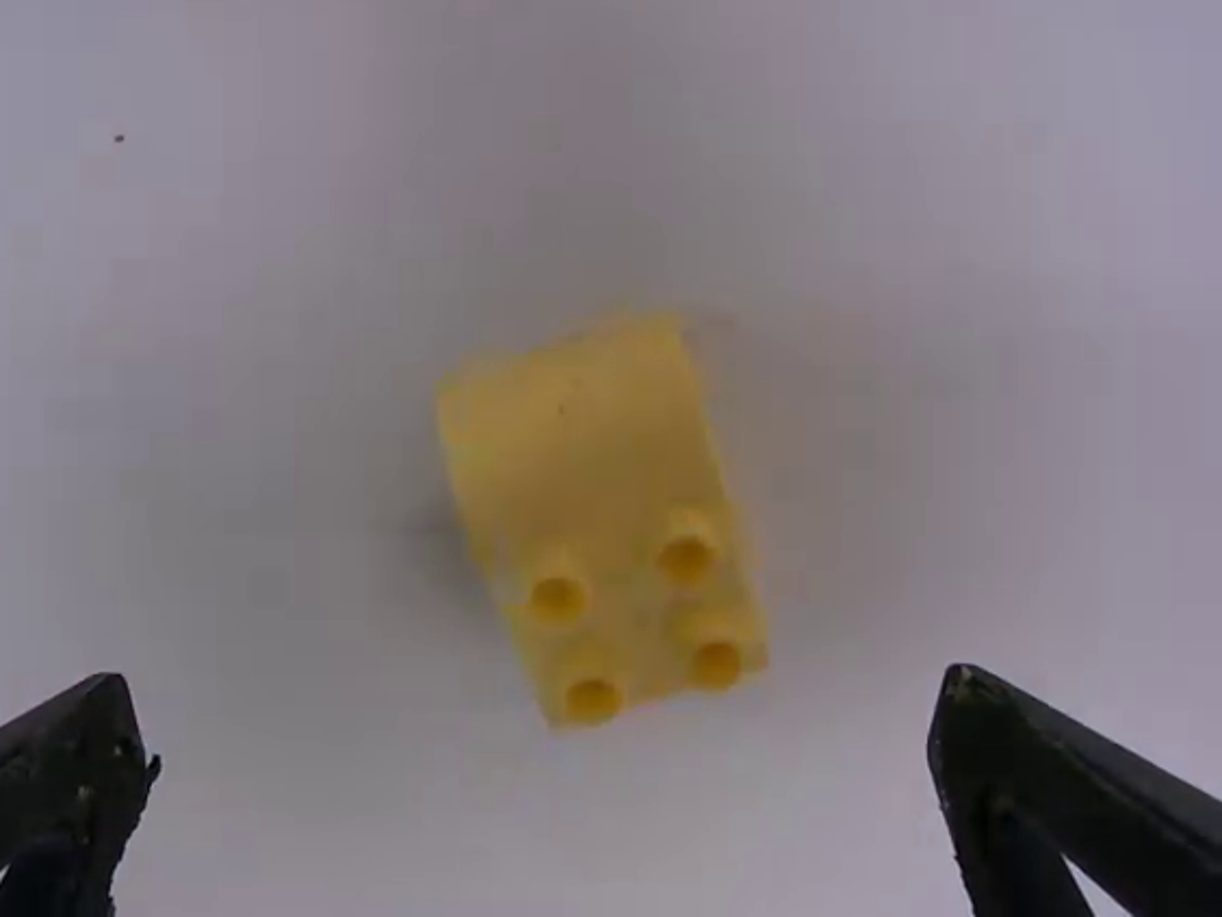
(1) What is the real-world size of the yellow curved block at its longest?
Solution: Roughly 1.9 inches
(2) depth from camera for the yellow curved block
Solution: Roughly 3.9 inches
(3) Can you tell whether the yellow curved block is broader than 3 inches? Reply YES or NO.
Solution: NO
